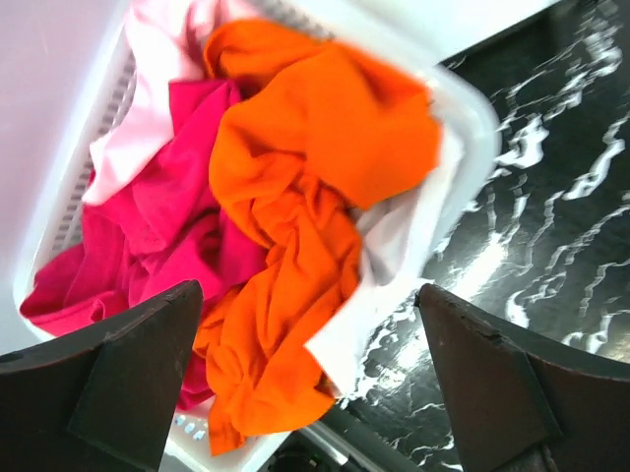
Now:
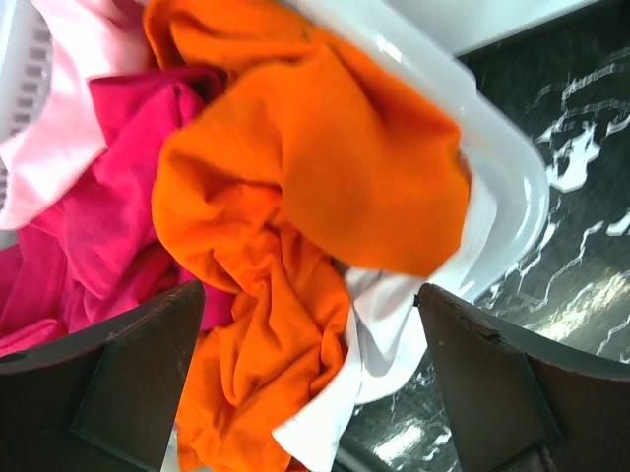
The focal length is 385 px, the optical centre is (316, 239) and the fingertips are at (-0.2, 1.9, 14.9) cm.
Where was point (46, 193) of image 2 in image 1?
[123, 175]
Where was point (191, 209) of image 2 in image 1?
[238, 168]
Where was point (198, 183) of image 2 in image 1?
[245, 148]
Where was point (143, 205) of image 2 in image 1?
[199, 173]
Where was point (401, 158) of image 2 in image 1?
[389, 112]
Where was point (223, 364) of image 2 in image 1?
[259, 309]
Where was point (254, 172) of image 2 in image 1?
[284, 142]
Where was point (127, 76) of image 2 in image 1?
[194, 80]
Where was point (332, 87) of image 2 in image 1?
[341, 72]
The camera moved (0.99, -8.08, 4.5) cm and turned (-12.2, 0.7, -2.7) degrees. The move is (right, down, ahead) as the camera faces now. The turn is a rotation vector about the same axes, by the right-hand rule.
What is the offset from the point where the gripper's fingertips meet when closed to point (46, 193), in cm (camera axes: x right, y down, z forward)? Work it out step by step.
Same point in image 1: (123, 175)
Lens distortion: small
With the camera's turn undone = (123, 175) rotated by (12.2, -0.7, 2.7) degrees = (110, 75)
Disparity in y = 75 - 193 = -118 px
Pixels from centre = 75 - 239 = -164 px
Depth = (focal length * move down - pixels from centre * move ahead) / disparity = (385 * (-8.08) - (-164) * 4.5) / (-118) = (-3110.8 - (-738)) / (-118) = -2372.8 / (-118) = 20.1 cm
Right of the camera: about -14.3 cm
Down from the camera: about -2.5 cm
From the fingertips = (right, down, depth) - fingertips = (-14.3, -2.5, 20.1) - (-0.2, 1.9, 14.9) = (-14.1, -4.4, 5.2) cm
Between the fingers? no
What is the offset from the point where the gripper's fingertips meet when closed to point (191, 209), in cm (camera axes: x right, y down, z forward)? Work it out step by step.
Same point in image 1: (238, 168)
Lens distortion: small
With the camera's turn undone = (238, 168) rotated by (12.2, -0.7, 2.7) degrees = (233, 74)
Disparity in y = 74 - 209 = -135 px
Pixels from centre = 74 - 239 = -165 px
Depth = (focal length * move down - pixels from centre * move ahead) / disparity = (385 * (-8.08) - (-165) * 4.5) / (-135) = (-3110.8 - (-742.5)) / (-135) = -2368.3 / (-135) = 17.5 cm
Right of the camera = (x - centre x) * depth / focal length = (191 - 316) * 17.5 / 385 = -5.7 cm
Down from the camera = (y - centre y) * depth / focal length = (209 - 239) * 17.5 / 385 = -1.4 cm
From the fingertips = (right, down, depth) - fingertips = (-5.7, -1.4, 17.5) - (-0.2, 1.9, 14.9) = (-5.5, -3.3, 2.6) cm
Between the fingers? no
